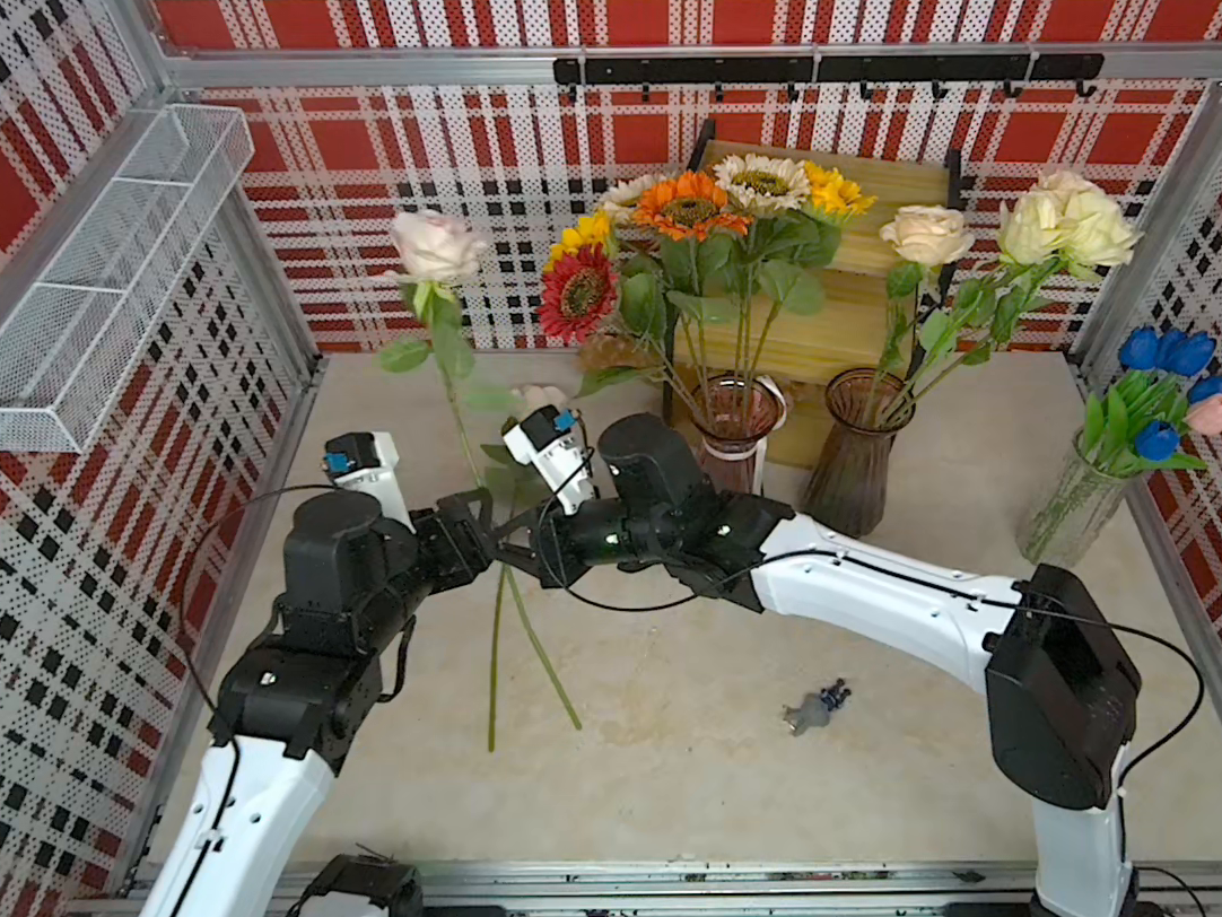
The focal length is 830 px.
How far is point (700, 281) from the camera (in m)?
0.815
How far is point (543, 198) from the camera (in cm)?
109.0
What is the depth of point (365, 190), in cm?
107.1
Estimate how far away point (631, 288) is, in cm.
71.0
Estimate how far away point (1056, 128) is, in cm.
100.0
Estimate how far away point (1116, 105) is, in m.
0.976
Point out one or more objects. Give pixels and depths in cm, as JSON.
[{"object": "beige daisy flower", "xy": [771, 190], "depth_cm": 74.9}, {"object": "orange flower in pile", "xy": [686, 210], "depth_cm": 75.2}, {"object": "yellow flower back", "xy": [595, 226], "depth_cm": 75.4}, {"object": "clear glass vase", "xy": [1090, 499], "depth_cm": 89.7}]
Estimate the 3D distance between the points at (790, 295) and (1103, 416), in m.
0.357
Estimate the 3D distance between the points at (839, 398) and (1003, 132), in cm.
40.4
